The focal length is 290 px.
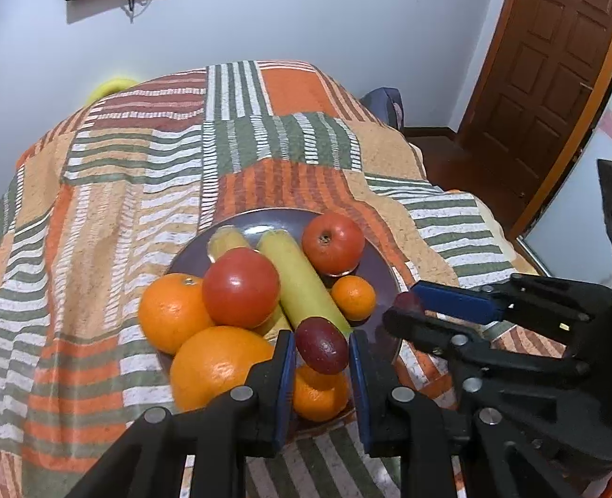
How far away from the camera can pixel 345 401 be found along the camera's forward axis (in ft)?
0.50

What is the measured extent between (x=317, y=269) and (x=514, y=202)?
186.2cm

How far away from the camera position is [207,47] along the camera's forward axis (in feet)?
2.93

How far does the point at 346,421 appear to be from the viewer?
166mm

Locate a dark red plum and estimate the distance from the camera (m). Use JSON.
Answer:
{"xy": [321, 353], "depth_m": 0.109}

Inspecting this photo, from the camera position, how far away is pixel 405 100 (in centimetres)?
154.3

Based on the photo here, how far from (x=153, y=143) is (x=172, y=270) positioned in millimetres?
221

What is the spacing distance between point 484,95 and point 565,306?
2078mm

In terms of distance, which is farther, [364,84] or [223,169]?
[364,84]

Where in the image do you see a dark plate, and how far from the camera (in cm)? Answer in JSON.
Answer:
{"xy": [373, 263], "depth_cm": 23.5}

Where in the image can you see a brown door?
(554, 80)

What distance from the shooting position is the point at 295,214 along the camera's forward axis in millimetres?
267

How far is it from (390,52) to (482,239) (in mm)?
1420

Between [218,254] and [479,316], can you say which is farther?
[218,254]

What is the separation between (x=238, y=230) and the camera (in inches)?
9.06

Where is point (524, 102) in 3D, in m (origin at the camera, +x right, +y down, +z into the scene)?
(1.348, -0.961, 1.258)

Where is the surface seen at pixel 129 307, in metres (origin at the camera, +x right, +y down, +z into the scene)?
(-0.145, 0.045, 0.200)

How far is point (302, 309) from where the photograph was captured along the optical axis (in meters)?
0.19

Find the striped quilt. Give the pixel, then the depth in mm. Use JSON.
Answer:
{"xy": [103, 244], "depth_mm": 238}

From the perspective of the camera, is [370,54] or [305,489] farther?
[370,54]

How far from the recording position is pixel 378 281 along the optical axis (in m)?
0.23
